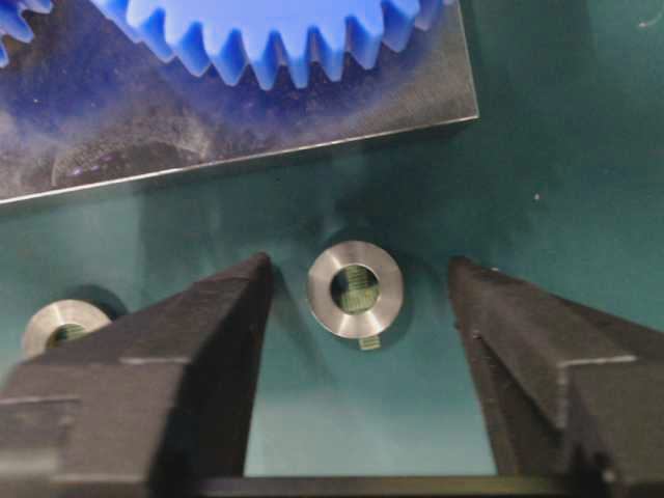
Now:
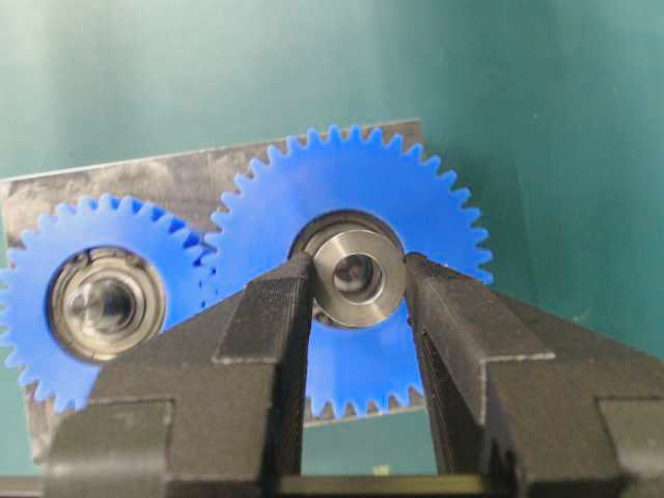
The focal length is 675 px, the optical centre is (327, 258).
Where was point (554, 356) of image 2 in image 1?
on the gripper
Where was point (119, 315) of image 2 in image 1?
out of view
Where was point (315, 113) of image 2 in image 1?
out of view
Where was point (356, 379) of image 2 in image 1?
out of view
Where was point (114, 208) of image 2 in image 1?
out of view
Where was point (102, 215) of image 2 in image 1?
out of view
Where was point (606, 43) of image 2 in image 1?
out of view
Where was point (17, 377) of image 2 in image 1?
out of view
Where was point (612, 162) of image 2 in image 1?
out of view
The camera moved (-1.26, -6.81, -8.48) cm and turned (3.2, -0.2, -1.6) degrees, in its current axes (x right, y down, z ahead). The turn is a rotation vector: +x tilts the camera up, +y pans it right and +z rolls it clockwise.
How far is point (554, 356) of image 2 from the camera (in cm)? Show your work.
Match in image 1: it moves with the camera, so can't triangulate
Estimated depth ≈ 9.0 cm
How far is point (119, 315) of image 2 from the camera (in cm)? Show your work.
Match in image 1: out of view, so can't triangulate
Estimated depth ≈ 18.7 cm
